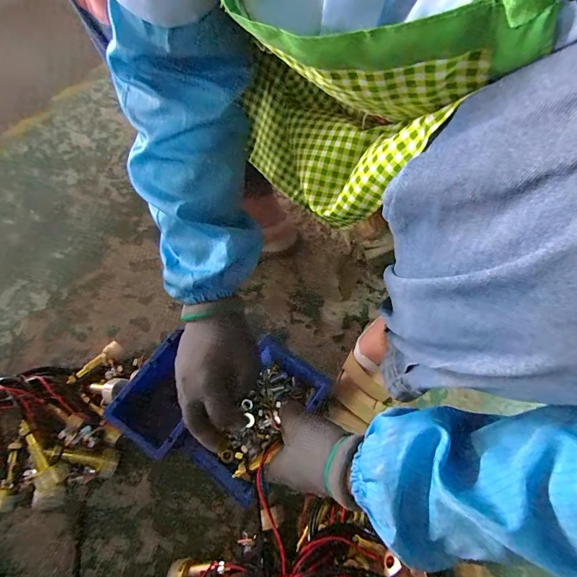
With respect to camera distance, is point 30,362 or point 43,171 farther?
point 43,171

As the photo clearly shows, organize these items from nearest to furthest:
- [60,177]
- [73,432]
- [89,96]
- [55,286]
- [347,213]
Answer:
[347,213] < [73,432] < [55,286] < [60,177] < [89,96]

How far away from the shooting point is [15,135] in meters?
0.847

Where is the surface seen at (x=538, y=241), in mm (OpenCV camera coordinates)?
(84, -16, 118)

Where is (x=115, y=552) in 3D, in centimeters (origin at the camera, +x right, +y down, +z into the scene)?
(-20.9, 31.9, 42.5)

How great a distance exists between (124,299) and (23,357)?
17.3 centimetres

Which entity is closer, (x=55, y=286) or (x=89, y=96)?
(x=55, y=286)

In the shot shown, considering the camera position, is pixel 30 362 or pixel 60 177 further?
pixel 60 177

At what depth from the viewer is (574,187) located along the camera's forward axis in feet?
0.356

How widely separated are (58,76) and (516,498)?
1528mm

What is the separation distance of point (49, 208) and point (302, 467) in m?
0.736

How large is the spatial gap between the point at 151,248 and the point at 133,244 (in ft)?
0.124

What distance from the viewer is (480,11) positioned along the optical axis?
0.133 meters

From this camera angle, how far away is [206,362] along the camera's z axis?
0.333 meters

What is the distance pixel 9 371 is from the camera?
55.7cm

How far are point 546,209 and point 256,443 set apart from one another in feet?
1.403

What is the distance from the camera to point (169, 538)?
0.433 m

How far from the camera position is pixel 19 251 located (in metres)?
0.668

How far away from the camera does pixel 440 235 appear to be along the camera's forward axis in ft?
0.537

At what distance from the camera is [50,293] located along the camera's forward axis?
24.58 inches

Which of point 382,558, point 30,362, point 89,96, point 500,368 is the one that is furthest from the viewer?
point 89,96

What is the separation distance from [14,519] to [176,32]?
0.581m

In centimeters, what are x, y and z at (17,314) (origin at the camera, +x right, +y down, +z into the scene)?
(-46.7, 4.4, 60.7)
